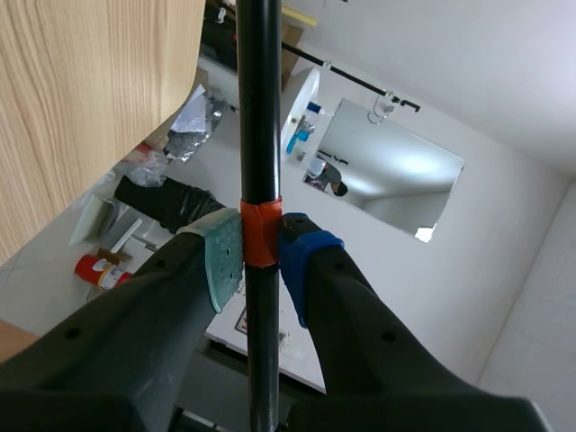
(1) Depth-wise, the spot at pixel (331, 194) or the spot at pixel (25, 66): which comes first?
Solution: The spot at pixel (25, 66).
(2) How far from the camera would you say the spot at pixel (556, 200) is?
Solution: About 7.5 ft.
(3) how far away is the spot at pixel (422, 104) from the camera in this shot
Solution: About 7.5 ft.
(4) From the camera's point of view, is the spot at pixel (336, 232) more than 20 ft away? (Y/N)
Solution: N.
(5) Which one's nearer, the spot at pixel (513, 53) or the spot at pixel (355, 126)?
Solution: The spot at pixel (513, 53).
